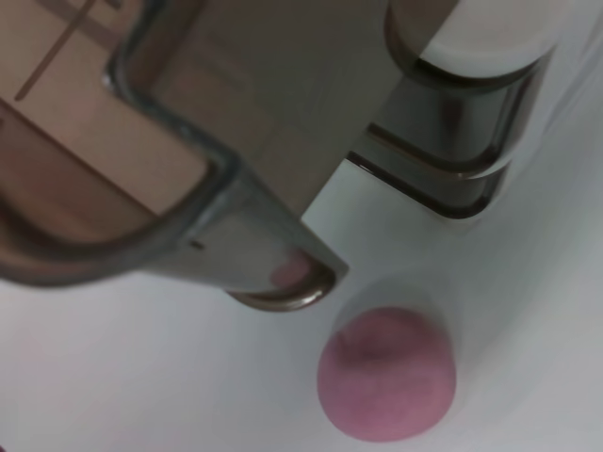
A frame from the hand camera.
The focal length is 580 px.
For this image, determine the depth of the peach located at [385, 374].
about 32.1 centimeters
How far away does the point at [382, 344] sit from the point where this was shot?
about 32.6 centimeters
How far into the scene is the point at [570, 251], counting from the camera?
about 31.8 centimeters
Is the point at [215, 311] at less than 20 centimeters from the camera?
no
